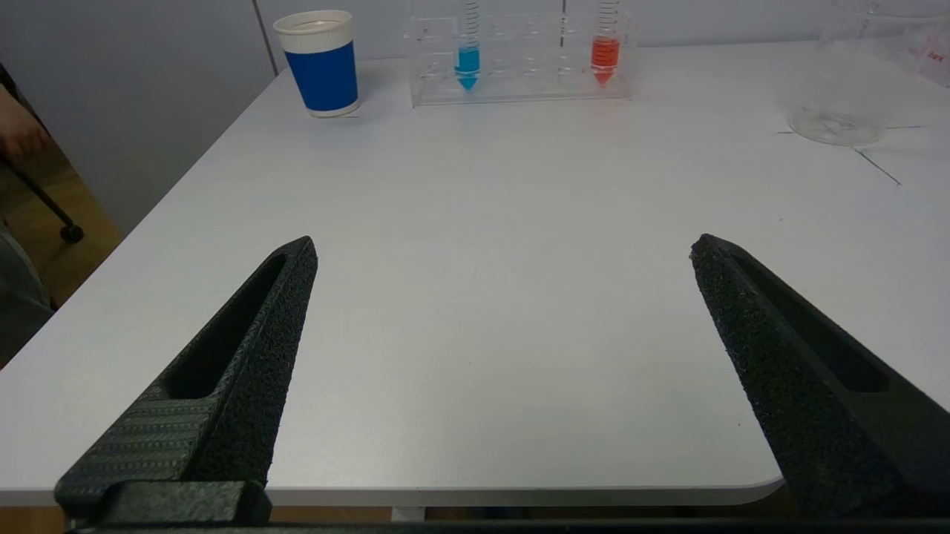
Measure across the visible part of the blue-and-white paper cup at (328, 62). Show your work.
True size ≈ 6.6 cm
Opposite edges: (290, 66), (354, 61)
Size in pixels = √((354 - 290)² + (66 - 61)²) = 64 px
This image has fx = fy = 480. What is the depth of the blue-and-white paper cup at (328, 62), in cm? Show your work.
Depth = focal length × true size / size in pixels = 480 × 6.6 / 64 = 49.5 cm
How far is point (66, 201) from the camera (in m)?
1.966
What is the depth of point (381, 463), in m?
0.223
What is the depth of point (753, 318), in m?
0.095
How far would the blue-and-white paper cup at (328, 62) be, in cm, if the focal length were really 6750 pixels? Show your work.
Depth = focal length × true size / size in pixels = 6750 × 6.6 / 64 = 696.1 cm
